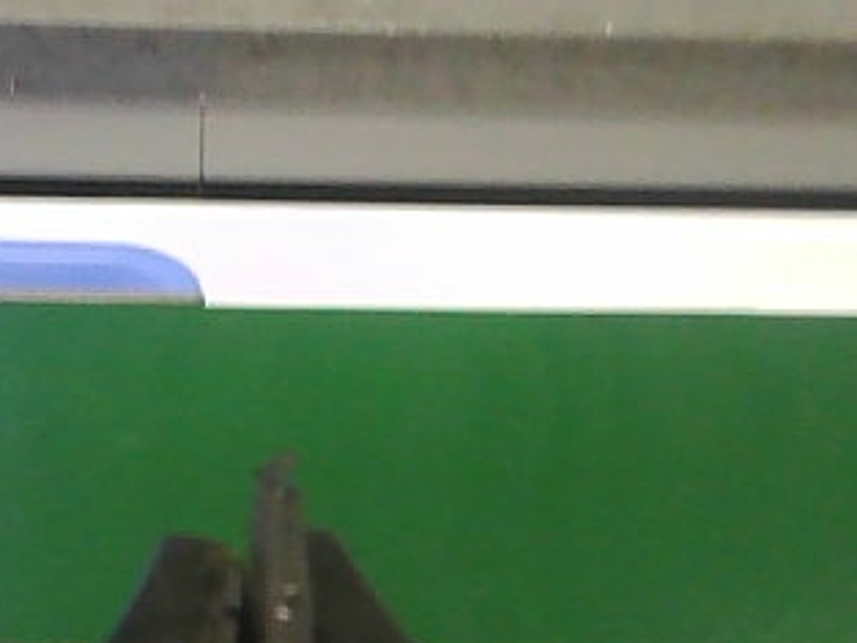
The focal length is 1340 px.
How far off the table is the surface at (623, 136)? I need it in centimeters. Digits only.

3.7

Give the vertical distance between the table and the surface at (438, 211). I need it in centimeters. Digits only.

0.0

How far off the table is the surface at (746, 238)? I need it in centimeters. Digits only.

0.0

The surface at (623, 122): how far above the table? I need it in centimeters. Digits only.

4.4

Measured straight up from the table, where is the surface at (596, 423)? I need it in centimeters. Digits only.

6.5

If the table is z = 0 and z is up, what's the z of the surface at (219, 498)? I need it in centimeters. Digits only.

6.3

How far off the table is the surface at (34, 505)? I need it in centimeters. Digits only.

6.3

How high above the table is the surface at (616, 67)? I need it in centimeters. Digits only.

7.2

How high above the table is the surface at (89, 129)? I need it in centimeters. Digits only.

3.2

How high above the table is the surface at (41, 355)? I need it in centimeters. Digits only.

6.4

